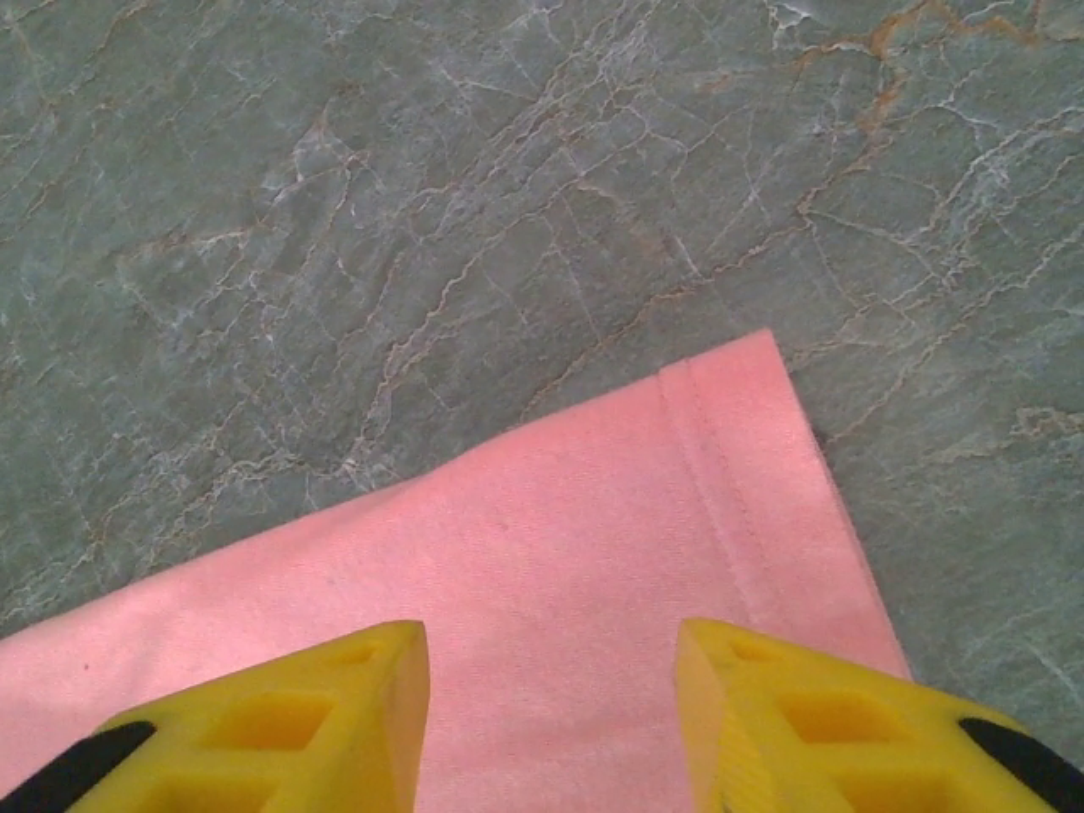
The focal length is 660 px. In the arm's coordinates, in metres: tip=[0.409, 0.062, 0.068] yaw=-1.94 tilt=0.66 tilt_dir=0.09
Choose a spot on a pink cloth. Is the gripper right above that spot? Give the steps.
Pink cloth: pixel (551, 558)
Going straight down, the gripper lands at: (626, 595)
Error right in the image ~ -0.016 m
Error up in the image ~ 0.007 m
Image right, in the arm's axes = (cos(yaw), sin(yaw)) = (cos(-1.94), sin(-1.94)) = (-0.361, -0.933)
Image up, in the arm's axes = (-sin(yaw), cos(yaw)) = (0.933, -0.361)
Move = error right * image right + error up * image up = -0.016 * (-0.361, -0.933) + 0.007 * (0.933, -0.361) = (0.012, 0.012) m
New position = tip + move = (0.409, 0.062) + (0.012, 0.012) = (0.421, 0.074) m
Distance to move = sqrt(0.012**2 + 0.012**2) = 0.017 m
Lined up (within 0.02 m)? 0.017 < 0.02, so yes
